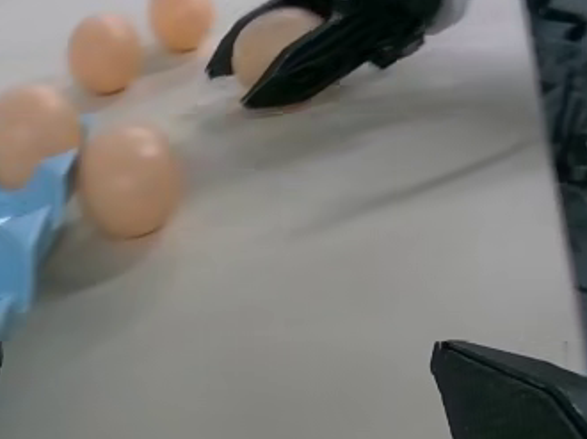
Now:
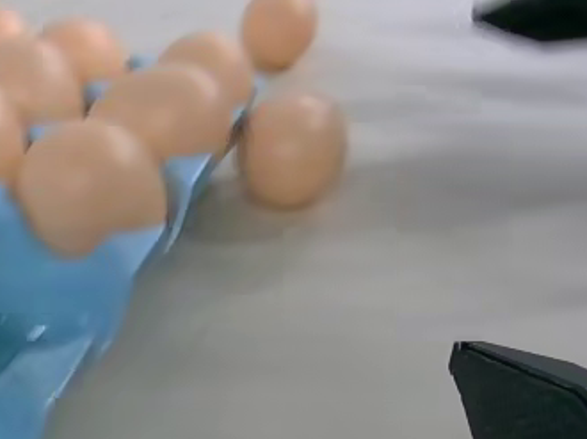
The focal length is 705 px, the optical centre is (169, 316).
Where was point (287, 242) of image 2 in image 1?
[144, 269]
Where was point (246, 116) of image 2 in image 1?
[80, 157]
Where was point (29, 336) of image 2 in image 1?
out of view
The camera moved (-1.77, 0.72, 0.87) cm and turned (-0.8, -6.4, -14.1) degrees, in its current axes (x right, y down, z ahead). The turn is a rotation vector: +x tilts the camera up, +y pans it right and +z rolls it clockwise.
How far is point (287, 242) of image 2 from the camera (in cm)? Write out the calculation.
In image 1: (144, 269)
Lens distortion: small
Without the rotation = (144, 269) rotated by (0.8, 6.4, 14.1) degrees = (236, 264)
Shift in x = 236 − 287 = -51 px
Pixels from centre = 236 − 169 = 67 px
Depth = (focal length × move right − pixels from centre × move ahead) ÷ shift = (705 × (-1.77) − 67 × 0.87) ÷ (-51) = (-1247.85 − 58.29) ÷ (-51) = -1306.14 ÷ (-51) = 25.6 cm
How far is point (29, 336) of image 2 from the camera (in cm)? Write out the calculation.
In image 1: out of view, so can't triangulate
Estimated depth ≈ 18.5 cm
